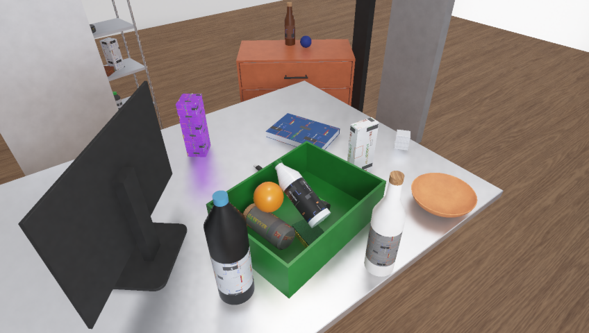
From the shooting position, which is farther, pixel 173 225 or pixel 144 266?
pixel 173 225

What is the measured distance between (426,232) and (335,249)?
28.1 centimetres

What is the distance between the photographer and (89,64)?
1.757 m

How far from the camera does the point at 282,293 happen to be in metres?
0.908

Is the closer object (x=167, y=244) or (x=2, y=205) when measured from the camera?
(x=167, y=244)

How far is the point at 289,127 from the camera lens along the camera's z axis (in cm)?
145.7

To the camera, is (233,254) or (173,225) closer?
(233,254)

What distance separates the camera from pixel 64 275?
0.669 m

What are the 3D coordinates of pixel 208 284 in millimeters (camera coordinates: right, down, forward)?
(-215, 293, 932)

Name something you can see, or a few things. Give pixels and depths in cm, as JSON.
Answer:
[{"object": "monitor", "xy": [109, 213], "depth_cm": 80.8}, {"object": "box", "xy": [194, 124], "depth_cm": 126.6}, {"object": "bottle", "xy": [229, 250], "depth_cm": 76.6}, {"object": "block", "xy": [402, 139], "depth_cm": 134.8}]

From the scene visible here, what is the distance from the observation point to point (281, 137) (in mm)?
1411

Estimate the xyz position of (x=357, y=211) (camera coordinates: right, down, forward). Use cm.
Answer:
(16.6, 12.0, 98.7)

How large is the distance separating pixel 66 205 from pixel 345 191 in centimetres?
76.9

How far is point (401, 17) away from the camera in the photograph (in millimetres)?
2450

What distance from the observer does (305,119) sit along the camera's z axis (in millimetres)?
1501

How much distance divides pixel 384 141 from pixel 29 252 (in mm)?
1180

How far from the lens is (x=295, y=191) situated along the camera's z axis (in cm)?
98.4

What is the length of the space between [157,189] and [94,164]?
309mm
